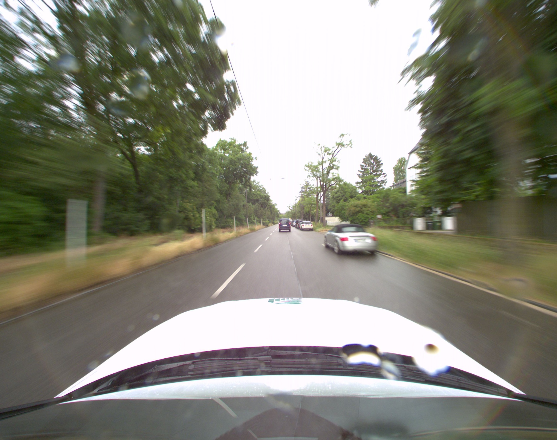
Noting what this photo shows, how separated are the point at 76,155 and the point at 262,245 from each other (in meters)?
8.96

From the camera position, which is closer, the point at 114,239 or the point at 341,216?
the point at 114,239

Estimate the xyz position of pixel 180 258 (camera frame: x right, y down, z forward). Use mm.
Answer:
(-4588, 1758, 9356)

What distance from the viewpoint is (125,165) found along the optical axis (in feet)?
20.9

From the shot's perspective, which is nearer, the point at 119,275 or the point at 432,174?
the point at 119,275

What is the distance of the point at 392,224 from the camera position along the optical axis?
874 inches

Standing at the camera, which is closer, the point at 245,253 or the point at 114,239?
the point at 245,253

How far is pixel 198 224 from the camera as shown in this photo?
25882 millimetres

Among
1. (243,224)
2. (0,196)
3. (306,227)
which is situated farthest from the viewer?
(243,224)

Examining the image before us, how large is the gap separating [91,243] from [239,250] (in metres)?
9.42

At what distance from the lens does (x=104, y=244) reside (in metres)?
13.0

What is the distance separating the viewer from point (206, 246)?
13054 mm

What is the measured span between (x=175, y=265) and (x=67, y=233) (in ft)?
33.0

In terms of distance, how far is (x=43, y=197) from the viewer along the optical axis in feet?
45.1

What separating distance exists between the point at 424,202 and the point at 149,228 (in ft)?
77.4

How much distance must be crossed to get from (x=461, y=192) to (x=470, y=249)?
6958 mm

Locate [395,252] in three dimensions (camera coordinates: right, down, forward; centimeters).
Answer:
(476, 140, 875)

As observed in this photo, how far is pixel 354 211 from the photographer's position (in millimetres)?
26763

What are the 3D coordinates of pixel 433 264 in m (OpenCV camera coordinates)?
(4.61, 1.37, 6.35)

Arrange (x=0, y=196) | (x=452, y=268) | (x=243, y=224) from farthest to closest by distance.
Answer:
(x=243, y=224), (x=0, y=196), (x=452, y=268)

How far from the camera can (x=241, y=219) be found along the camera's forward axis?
187 feet

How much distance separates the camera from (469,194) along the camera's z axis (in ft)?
30.9

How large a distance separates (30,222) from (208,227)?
19.2m
